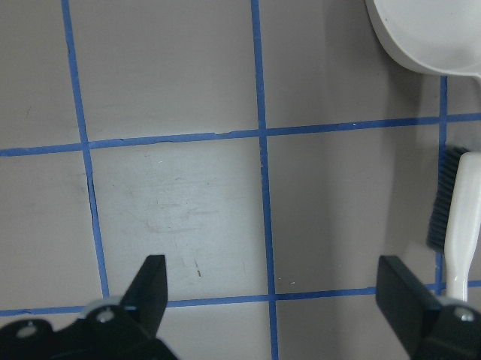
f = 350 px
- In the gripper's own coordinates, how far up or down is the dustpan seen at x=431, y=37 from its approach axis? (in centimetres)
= up 15.5
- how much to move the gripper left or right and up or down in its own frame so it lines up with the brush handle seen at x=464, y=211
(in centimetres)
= right 24.6; down 5.6
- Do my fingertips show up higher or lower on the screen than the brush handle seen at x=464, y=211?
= Lower.
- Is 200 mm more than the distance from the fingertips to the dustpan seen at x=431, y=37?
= No.
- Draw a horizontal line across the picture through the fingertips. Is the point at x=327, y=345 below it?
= Yes.
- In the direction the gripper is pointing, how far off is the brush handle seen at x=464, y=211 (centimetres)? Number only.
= 26.5
